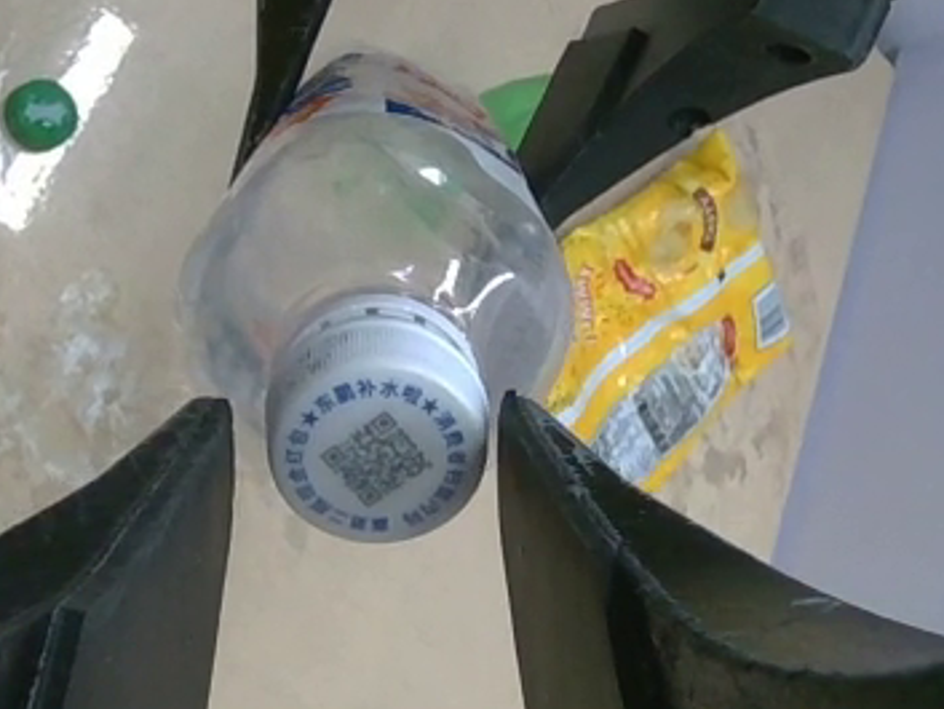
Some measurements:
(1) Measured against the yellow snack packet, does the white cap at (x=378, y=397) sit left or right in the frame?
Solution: left
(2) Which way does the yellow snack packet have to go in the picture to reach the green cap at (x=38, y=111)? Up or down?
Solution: up
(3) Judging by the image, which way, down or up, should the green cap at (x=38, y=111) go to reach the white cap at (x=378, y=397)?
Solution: down
